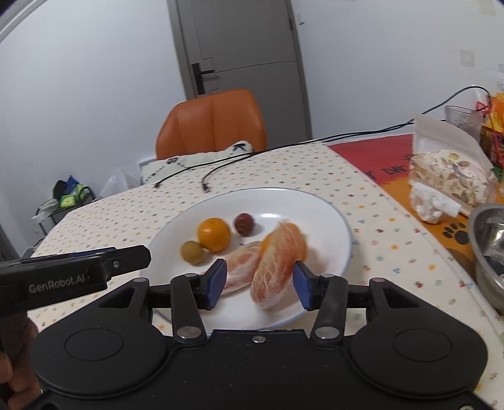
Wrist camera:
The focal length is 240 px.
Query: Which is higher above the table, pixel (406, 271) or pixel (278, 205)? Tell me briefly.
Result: It's pixel (278, 205).
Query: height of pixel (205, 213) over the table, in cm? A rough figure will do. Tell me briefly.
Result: Its height is 3 cm.
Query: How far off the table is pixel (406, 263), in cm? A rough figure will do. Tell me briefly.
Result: Its height is 0 cm.
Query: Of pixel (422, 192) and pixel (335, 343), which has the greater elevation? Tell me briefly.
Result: Pixel (335, 343) is higher.
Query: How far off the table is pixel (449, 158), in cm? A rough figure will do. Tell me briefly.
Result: Its height is 6 cm.
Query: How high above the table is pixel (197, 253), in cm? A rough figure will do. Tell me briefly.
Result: Its height is 2 cm.
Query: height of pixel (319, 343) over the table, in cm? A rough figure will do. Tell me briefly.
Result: It's 11 cm up.
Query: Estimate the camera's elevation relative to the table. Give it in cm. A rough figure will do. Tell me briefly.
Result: It's 17 cm up.
